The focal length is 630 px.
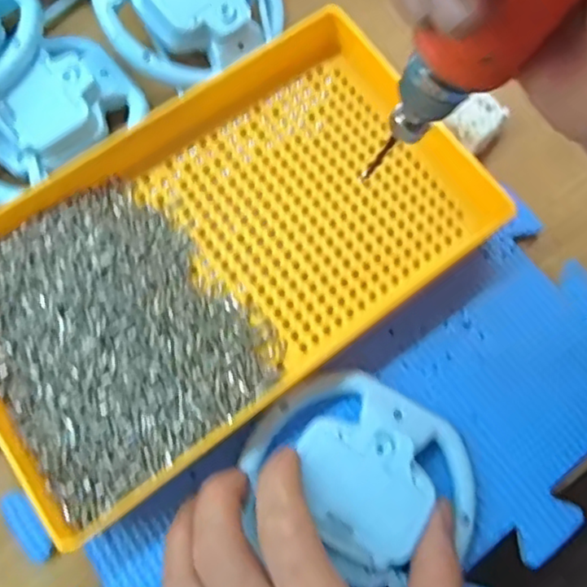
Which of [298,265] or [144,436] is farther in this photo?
[298,265]

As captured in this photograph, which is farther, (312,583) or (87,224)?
(87,224)

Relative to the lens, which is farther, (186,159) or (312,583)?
(186,159)

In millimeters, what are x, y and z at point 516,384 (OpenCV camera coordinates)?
(110, 45, 310)

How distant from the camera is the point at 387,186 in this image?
0.33 meters

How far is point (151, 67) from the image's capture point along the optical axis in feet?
1.10

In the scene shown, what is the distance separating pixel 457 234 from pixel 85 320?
0.602ft

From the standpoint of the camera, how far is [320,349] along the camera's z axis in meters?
0.31

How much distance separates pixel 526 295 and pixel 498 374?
44 mm

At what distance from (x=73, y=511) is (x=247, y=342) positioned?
0.325 ft

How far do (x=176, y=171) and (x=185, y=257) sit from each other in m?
0.05

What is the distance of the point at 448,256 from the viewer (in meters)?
0.32

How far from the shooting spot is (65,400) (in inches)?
11.35

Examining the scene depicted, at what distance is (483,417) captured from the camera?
30.5 cm

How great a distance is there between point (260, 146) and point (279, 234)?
0.05 meters

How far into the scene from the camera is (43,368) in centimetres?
29.4

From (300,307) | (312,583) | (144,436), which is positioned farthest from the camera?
(300,307)

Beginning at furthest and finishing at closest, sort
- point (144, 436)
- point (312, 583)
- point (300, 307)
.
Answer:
point (300, 307), point (144, 436), point (312, 583)

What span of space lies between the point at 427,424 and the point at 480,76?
172mm

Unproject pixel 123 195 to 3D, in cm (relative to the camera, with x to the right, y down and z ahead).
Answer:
(-8.6, -5.1, 32.8)

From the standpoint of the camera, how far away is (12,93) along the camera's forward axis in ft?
1.09

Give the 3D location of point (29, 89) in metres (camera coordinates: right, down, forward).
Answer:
(-0.136, -0.106, 0.332)

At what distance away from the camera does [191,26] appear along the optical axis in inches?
12.88
